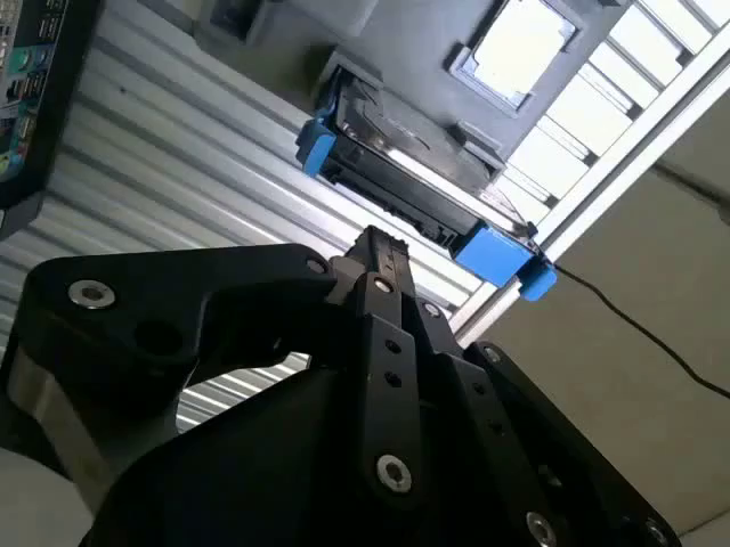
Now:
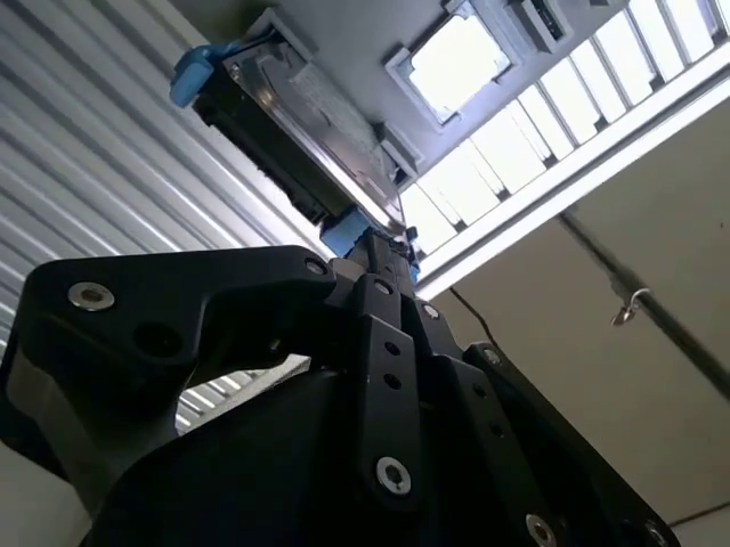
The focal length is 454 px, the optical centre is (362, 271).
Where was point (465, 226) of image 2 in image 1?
[557, 200]
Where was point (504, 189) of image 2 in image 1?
[590, 153]
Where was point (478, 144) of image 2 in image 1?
[555, 117]
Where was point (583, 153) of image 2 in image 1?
[669, 94]
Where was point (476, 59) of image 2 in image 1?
[539, 35]
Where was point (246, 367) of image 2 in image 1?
on the gripper
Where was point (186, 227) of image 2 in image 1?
hidden
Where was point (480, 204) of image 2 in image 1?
[568, 175]
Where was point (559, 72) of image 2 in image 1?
[628, 20]
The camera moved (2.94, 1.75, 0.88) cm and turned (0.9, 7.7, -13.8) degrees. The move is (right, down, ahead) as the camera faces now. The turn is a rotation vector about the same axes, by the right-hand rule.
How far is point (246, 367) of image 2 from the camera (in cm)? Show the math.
Same point in image 1: it moves with the camera, so can't triangulate
Depth ≈ 10.2 cm
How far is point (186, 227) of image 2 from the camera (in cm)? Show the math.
Same point in image 1: hidden, so can't triangulate
Depth ≈ 35.1 cm
